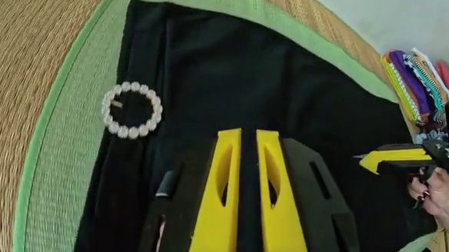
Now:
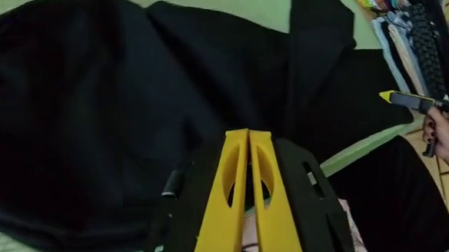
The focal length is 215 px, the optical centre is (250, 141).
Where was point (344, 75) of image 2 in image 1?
[394, 199]
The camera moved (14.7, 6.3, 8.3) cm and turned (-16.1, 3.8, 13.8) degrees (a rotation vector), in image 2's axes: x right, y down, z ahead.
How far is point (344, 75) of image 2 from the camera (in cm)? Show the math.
In image 1: (394, 199)
Lens distortion: too large to triangulate
Depth by eye ≈ 42.6 cm
